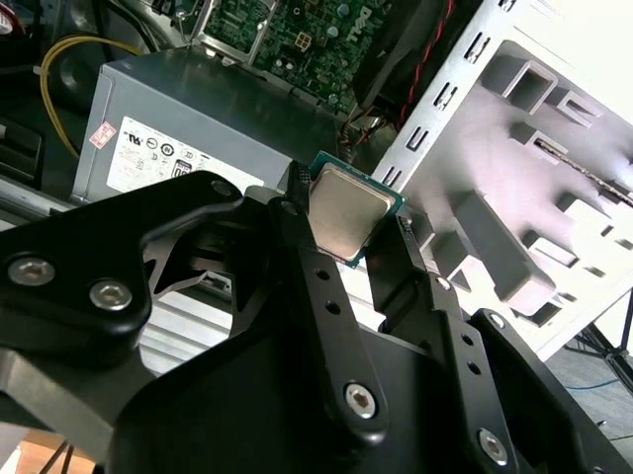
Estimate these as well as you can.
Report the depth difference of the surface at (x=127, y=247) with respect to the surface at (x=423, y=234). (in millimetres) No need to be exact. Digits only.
-283
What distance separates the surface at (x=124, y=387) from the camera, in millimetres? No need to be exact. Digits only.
63
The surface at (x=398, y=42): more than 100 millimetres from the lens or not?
Yes
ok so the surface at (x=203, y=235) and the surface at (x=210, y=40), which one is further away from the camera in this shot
surface at (x=210, y=40)
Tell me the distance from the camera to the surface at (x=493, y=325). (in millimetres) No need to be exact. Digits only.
110
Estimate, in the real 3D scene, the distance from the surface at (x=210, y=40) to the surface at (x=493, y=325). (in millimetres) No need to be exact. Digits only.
288
